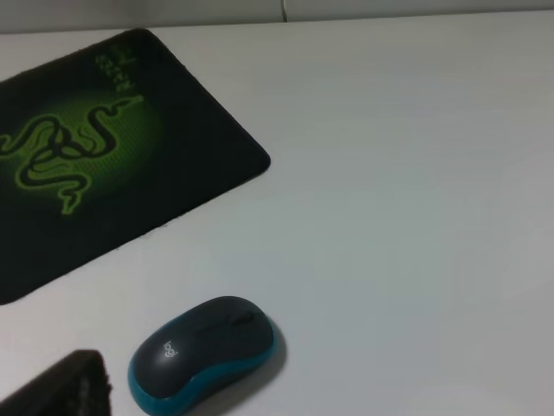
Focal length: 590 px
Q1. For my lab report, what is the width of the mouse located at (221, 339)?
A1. 55 mm

